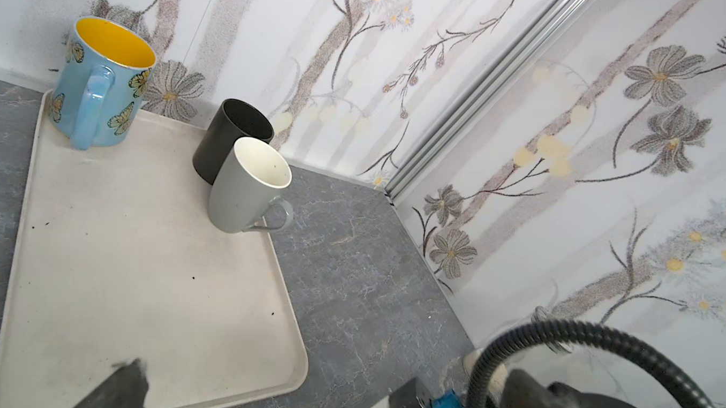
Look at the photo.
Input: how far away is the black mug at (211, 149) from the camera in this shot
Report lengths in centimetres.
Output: 48.4
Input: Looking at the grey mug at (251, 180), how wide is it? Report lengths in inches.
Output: 3.7
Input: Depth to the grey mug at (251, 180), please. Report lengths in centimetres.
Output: 41.0
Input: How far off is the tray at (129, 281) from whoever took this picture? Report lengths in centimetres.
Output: 34.7
